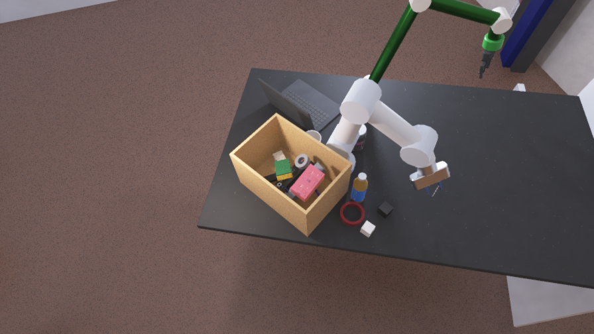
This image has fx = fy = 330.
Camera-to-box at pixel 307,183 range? around 1.18m
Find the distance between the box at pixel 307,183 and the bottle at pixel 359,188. around 0.21m
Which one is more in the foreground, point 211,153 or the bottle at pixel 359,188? the bottle at pixel 359,188
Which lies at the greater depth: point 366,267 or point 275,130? point 366,267
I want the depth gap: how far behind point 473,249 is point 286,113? around 0.37m
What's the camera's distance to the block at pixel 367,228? around 1.26m
